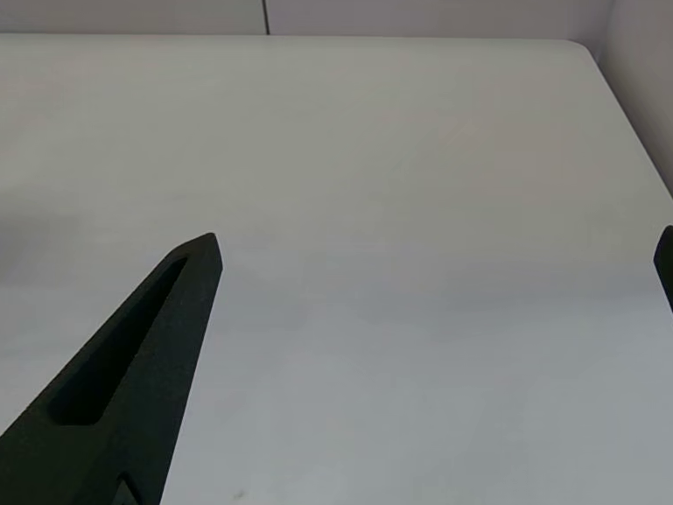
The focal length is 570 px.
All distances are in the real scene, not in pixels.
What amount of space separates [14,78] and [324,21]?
0.34 meters

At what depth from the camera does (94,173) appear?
0.49 metres

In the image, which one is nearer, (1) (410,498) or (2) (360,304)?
(1) (410,498)

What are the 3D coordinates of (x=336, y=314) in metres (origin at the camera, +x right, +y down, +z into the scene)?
(0.001, 0.039, 0.354)

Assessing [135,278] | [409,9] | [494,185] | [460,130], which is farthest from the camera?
[409,9]

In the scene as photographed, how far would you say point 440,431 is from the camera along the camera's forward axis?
0.942ft

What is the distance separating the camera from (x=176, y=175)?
483mm

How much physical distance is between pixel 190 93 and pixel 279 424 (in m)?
0.41

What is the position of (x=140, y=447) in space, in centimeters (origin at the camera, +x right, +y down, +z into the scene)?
(-2.8, 2.8, 8.1)

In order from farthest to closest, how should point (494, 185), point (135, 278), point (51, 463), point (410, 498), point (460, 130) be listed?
point (460, 130) > point (494, 185) > point (135, 278) > point (410, 498) > point (51, 463)

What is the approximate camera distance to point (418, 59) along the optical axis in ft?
2.11

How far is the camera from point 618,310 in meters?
0.34

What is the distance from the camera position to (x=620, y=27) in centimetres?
60.6

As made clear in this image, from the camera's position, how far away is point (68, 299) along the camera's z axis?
376 mm

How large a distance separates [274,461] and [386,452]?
2.21 inches

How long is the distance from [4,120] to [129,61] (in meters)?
0.15

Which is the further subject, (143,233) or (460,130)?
(460,130)

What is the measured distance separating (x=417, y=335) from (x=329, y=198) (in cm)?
15.4

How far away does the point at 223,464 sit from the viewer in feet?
0.92

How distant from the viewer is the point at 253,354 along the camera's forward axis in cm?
33.3

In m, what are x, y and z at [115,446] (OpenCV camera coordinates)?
(-0.028, 0.025, 0.074)

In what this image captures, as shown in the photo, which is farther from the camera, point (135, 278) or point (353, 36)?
point (353, 36)

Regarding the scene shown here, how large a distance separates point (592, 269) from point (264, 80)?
15.56 inches
